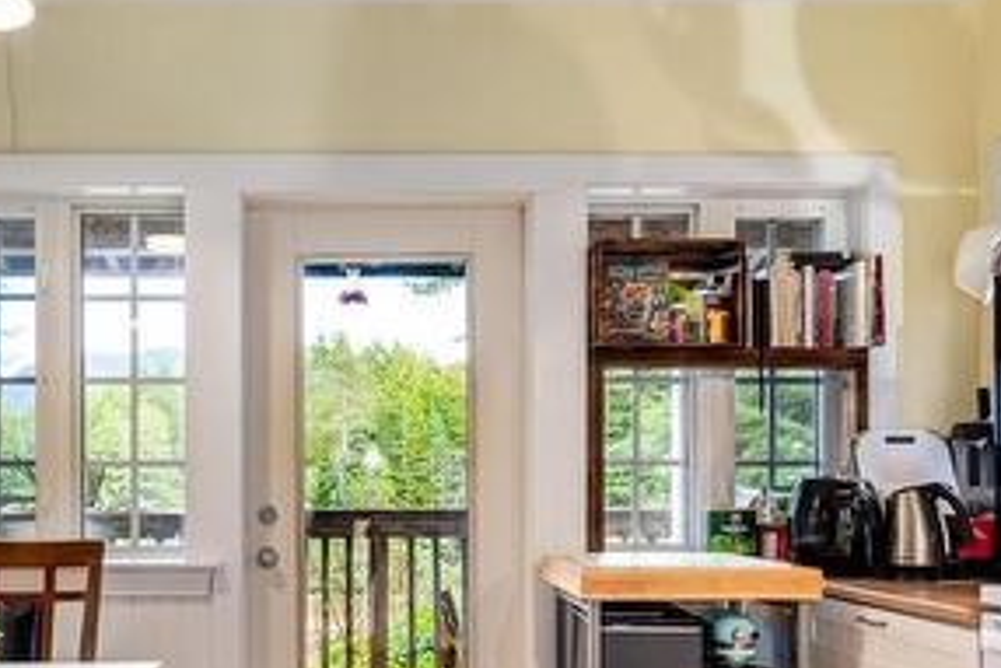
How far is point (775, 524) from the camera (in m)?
3.26
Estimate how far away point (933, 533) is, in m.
2.90
